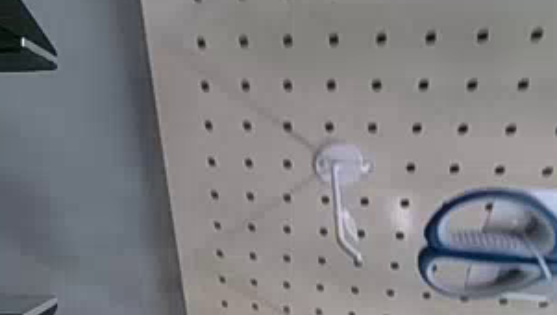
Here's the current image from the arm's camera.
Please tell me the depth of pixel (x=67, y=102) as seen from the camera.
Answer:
The z-distance from the camera to pixel (x=67, y=102) is 33.1 cm.
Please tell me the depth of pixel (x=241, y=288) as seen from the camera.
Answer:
The z-distance from the camera to pixel (x=241, y=288) is 35.5 cm.
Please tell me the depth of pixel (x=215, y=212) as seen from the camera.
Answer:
The z-distance from the camera to pixel (x=215, y=212) is 32.5 cm.
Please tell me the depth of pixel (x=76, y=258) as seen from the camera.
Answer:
The z-distance from the camera to pixel (x=76, y=258) is 40.1 cm.
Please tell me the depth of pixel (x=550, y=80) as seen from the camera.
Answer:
The z-distance from the camera to pixel (x=550, y=80) is 26.3 cm.
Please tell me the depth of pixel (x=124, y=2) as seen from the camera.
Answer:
The z-distance from the camera to pixel (x=124, y=2) is 29.5 cm.
